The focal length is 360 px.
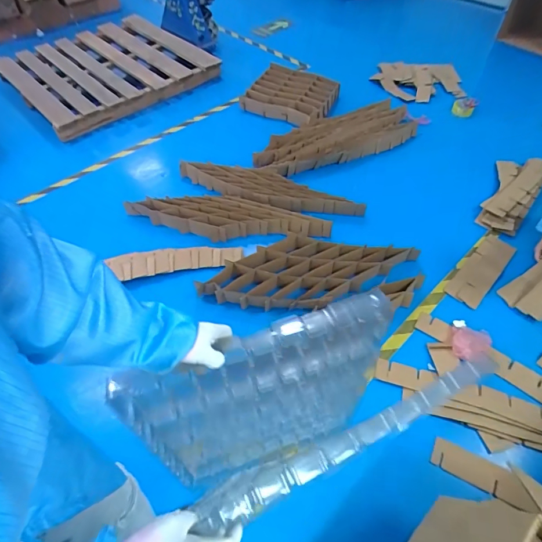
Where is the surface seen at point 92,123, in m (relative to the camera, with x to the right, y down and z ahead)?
(-0.922, -0.760, 1.866)

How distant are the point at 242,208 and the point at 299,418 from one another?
38.31 inches

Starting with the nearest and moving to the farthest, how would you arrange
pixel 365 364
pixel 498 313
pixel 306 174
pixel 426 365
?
pixel 365 364 < pixel 426 365 < pixel 498 313 < pixel 306 174

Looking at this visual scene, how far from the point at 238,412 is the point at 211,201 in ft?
3.579

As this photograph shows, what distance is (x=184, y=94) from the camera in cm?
221.4

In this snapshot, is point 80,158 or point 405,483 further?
point 80,158

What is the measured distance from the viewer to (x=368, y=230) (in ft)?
5.699

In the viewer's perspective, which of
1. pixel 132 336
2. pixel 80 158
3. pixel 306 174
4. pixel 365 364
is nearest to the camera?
pixel 132 336

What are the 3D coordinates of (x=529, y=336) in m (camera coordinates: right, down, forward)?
(0.883, 0.225, 1.233)

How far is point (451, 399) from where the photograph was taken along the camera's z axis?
3.562 feet

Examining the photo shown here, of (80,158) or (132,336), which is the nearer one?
(132,336)

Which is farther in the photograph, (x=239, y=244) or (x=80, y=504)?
(x=239, y=244)

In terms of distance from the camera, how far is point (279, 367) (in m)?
0.630

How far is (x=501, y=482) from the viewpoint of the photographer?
94.7cm

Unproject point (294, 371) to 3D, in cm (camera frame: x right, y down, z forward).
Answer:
(4.3, 18.5, 66.2)

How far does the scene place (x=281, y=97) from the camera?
2.066 meters

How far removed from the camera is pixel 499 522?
0.626m

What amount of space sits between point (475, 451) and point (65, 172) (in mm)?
2203

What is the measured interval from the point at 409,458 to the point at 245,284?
2.497ft

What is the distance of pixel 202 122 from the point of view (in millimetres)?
2166

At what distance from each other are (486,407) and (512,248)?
686 mm

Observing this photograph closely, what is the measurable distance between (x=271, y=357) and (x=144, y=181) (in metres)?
1.538

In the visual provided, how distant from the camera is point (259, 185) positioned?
5.406 feet
